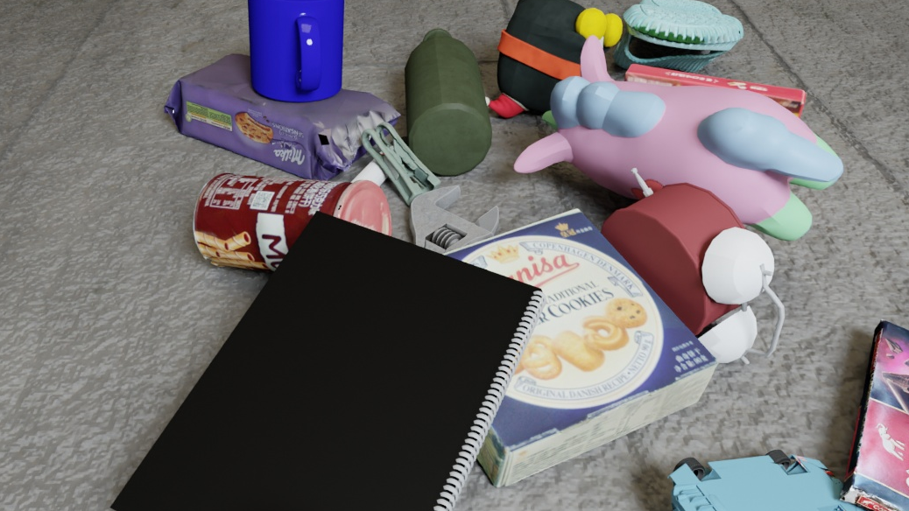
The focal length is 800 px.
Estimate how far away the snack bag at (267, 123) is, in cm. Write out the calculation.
Opposite edges: (170, 92), (364, 150)
Physical size ≈ 18.3 cm
Apparent size = √((364 - 170)² + (150 - 92)²) = 202 px
Distance = focal length · physical size / apparent size = 800 · 18.3 / 202 = 72.5 cm
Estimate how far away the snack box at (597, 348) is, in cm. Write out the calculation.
Opposite edges: (477, 460), (715, 358)
Physical size ≈ 15.7 cm
Apparent size = √((715 - 477)² + (460 - 358)²) = 259 px
Distance = focal length · physical size / apparent size = 800 · 15.7 / 259 = 48.5 cm
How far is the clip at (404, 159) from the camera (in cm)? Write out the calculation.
Opposite edges: (374, 127), (424, 192)
Physical size ≈ 6.8 cm
Apparent size = √((424 - 374)² + (192 - 127)²) = 82 px
Distance = focal length · physical size / apparent size = 800 · 6.8 / 82 = 66.3 cm
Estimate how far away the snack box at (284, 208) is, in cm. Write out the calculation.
Opposite edges: (194, 218), (392, 230)
Physical size ≈ 13.8 cm
Apparent size = √((392 - 194)² + (230 - 218)²) = 198 px
Distance = focal length · physical size / apparent size = 800 · 13.8 / 198 = 55.8 cm
